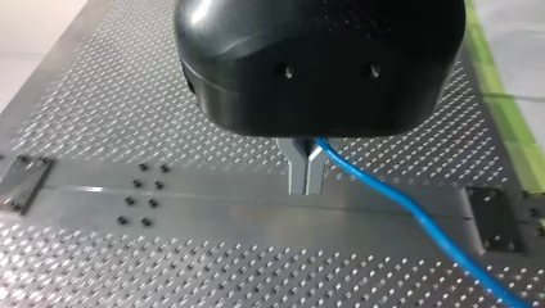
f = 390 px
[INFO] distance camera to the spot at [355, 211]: 51.2 centimetres
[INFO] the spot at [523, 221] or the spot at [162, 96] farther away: the spot at [162, 96]
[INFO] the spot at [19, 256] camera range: 46.1 centimetres
